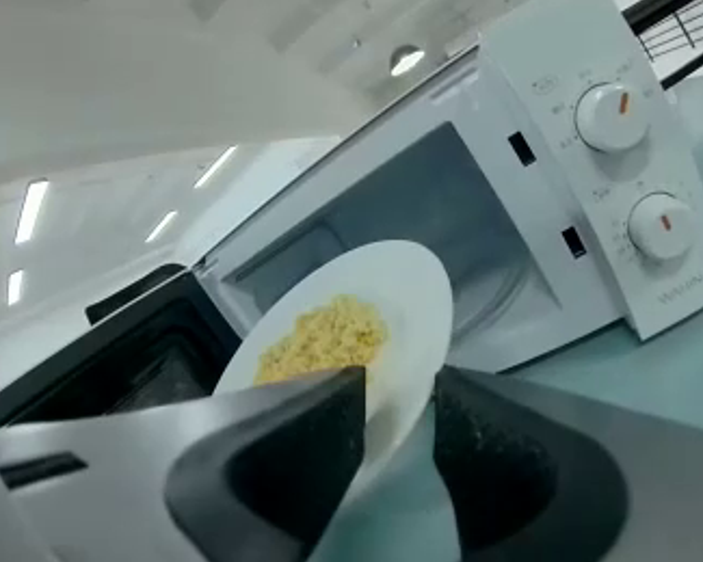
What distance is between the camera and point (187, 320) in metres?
0.326

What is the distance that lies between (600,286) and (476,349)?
12.0cm

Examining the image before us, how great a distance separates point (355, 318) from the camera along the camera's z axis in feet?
0.525

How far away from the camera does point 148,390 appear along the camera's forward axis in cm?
29.3

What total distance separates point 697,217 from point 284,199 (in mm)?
305

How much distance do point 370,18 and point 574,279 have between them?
4.904 metres

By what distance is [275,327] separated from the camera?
0.191 metres

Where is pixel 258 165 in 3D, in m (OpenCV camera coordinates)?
(-1.621, -1.900, 5.243)

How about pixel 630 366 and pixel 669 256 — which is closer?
pixel 669 256

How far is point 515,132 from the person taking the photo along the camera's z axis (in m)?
0.183

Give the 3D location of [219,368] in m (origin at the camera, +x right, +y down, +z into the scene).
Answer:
(-0.139, 0.095, 0.347)

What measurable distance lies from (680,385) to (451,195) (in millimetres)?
390

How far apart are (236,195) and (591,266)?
5991 mm

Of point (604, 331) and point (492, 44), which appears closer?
point (492, 44)

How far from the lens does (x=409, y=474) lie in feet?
0.888

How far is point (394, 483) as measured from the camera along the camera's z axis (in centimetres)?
27.3

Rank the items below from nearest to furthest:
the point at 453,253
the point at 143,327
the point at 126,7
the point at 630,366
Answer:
the point at 630,366 < the point at 143,327 < the point at 453,253 < the point at 126,7

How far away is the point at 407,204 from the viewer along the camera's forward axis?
20.10 inches

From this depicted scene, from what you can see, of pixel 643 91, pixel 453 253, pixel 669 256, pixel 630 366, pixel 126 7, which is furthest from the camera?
pixel 126 7

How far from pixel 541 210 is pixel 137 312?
0.353 meters

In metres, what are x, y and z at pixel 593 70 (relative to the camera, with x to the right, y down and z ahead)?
(0.132, -0.110, 0.123)

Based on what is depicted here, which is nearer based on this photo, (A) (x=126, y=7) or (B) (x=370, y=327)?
(B) (x=370, y=327)

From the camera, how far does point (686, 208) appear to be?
0.129 m
